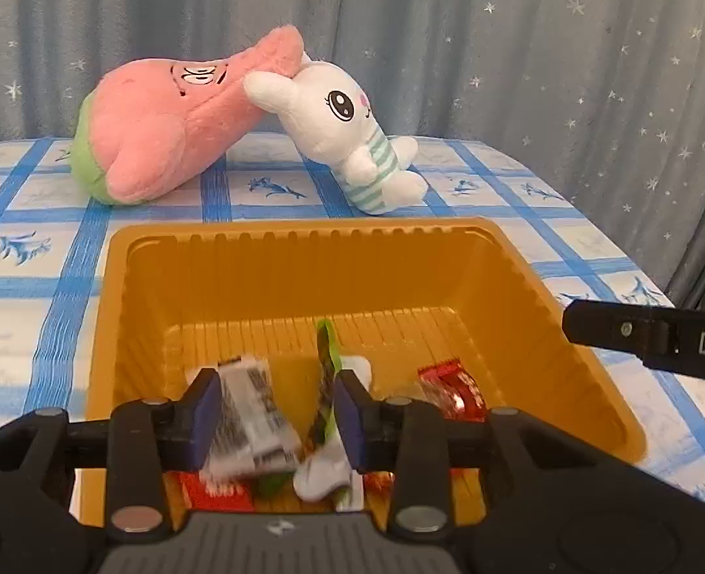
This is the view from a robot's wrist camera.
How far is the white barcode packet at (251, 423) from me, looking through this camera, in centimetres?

approx. 21.8 centimetres

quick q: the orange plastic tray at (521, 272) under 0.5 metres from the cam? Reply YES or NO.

YES

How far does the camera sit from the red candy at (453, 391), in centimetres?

approx. 28.9 centimetres

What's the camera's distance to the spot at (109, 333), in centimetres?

approx. 21.2 centimetres

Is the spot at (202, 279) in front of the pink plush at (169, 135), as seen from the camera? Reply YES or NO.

YES

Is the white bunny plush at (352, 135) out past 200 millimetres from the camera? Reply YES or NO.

YES

